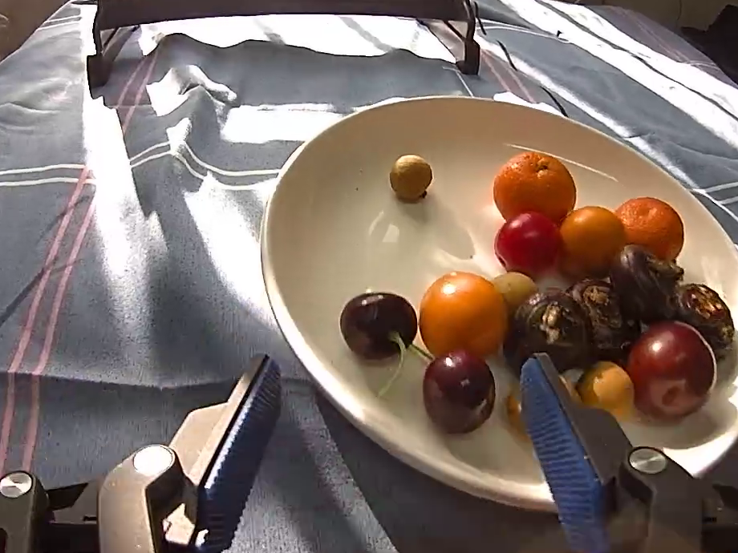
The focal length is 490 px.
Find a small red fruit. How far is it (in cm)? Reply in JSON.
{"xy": [525, 241], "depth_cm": 22.6}
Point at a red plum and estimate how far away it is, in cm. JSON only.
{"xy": [670, 369], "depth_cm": 16.9}
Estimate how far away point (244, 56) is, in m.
0.391
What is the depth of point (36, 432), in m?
0.146
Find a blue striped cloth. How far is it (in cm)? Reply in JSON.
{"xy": [2, 278], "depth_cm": 19.0}
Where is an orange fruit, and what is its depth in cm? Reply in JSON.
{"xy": [464, 312], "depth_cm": 18.1}
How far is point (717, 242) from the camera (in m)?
0.248
